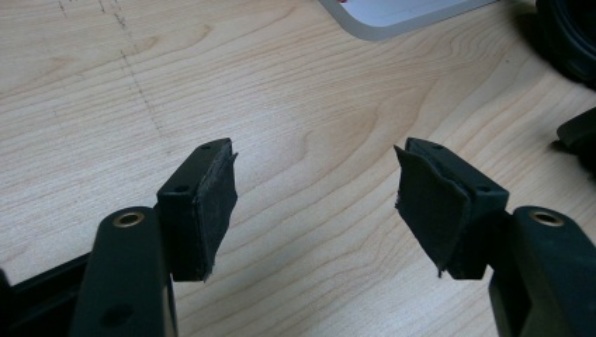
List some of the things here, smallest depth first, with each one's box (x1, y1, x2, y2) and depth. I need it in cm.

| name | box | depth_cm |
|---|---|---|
| black plastic object | [70, 206, 176, 337] | 6.1 |
| black plastic object | [0, 254, 89, 336] | 7.2 |
| black plastic object | [156, 139, 238, 281] | 8.4 |
| black plastic object | [395, 138, 509, 279] | 9.1 |
| black plastic object | [557, 108, 596, 174] | 17.5 |

